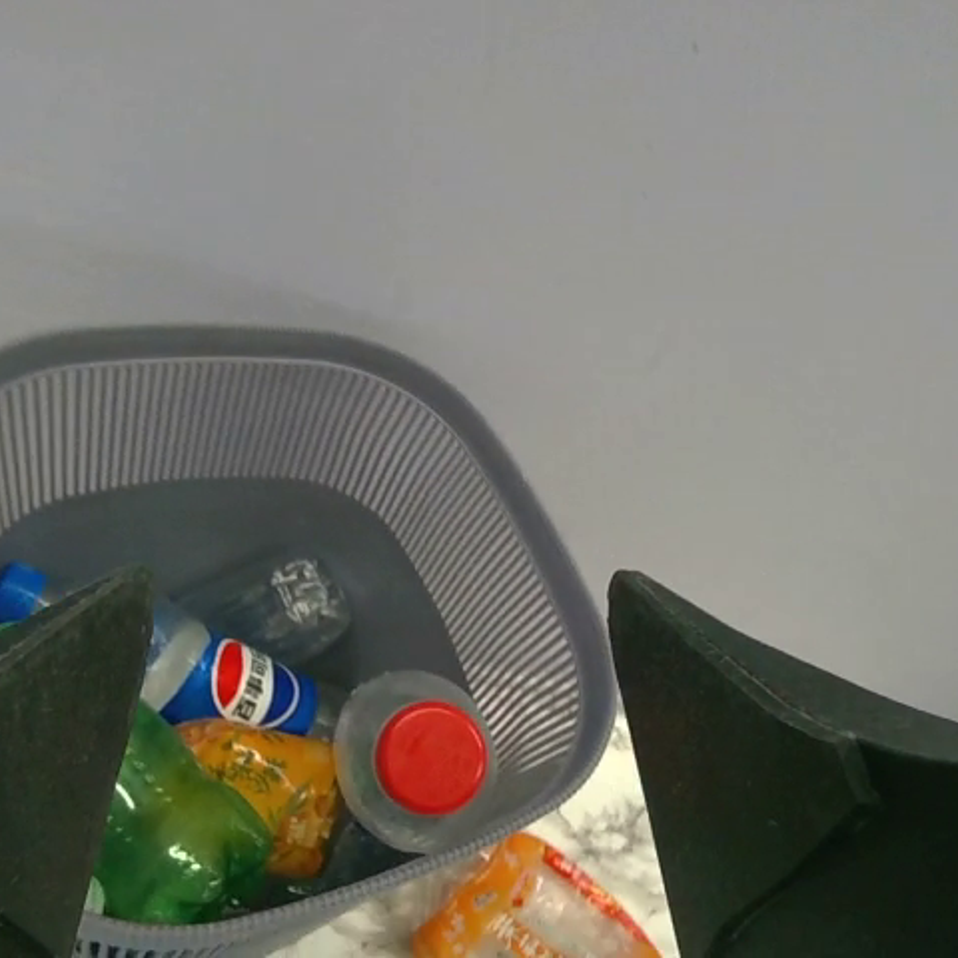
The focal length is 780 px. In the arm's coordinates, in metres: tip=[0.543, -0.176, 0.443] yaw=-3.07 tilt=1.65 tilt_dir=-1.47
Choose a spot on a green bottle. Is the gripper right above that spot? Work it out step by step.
Green bottle: pixel (184, 843)
Where the gripper would land: (192, 908)
Error right in the image ≈ -0.007 m
Error up in the image ≈ 0.022 m
Image right, in the arm's axes = (cos(yaw), sin(yaw)) = (cos(-3.07), sin(-3.07)) = (-0.997, -0.072)
Image up, in the arm's axes = (-sin(yaw), cos(yaw)) = (0.072, -0.997)
Move = error right × image right + error up × image up = -0.007 × (-0.997, -0.072) + 0.022 × (0.072, -0.997) = (0.009, -0.021) m
New position = tip + move = (0.543, -0.176) + (0.009, -0.021) = (0.552, -0.197) m
Length of the move = √(0.009² + (-0.021)²) = 0.023 m
Lined up (within 0.02 m)? 0.023 ≥ 0.02, so no
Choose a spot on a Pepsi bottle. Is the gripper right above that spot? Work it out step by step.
Pepsi bottle: pixel (202, 673)
Where the gripper would land: (192, 908)
Error right in the image ≈ -0.013 m
Error up in the image ≈ 0.118 m
Image right, in the arm's axes = (cos(yaw), sin(yaw)) = (cos(-3.07), sin(-3.07)) = (-0.997, -0.072)
Image up, in the arm's axes = (-sin(yaw), cos(yaw)) = (0.072, -0.997)
Move = error right × image right + error up × image up = -0.013 × (-0.997, -0.072) + 0.118 × (0.072, -0.997) = (0.021, -0.117) m
New position = tip + move = (0.543, -0.176) + (0.021, -0.117) = (0.564, -0.293) m
Length of the move = √(0.021² + (-0.117)²) = 0.119 m
Lined up (within 0.02 m)? 0.119 ≥ 0.02, so no
